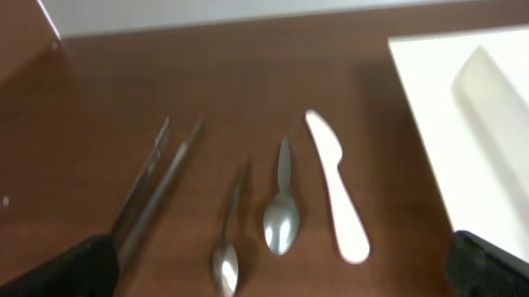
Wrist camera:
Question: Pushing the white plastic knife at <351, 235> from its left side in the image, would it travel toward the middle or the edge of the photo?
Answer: the edge

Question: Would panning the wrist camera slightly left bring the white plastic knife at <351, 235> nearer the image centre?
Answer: no

